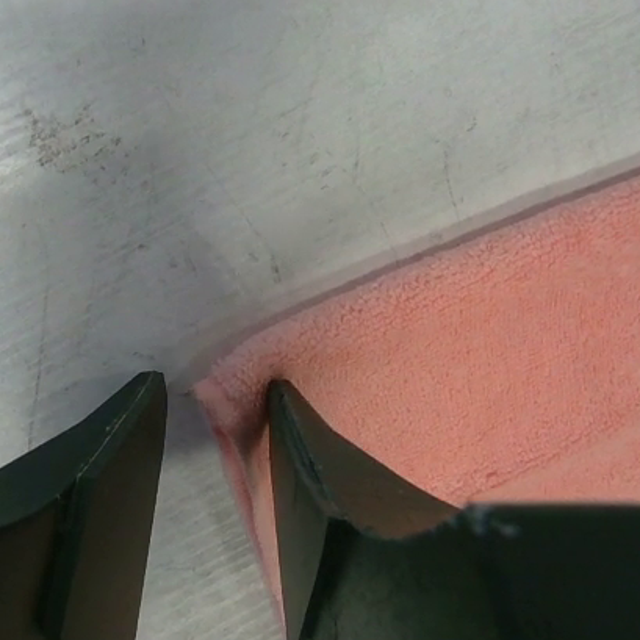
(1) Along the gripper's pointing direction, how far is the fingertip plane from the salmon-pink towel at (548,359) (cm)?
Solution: Approximately 2.5 centimeters.
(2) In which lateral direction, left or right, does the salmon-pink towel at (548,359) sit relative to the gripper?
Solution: Right.
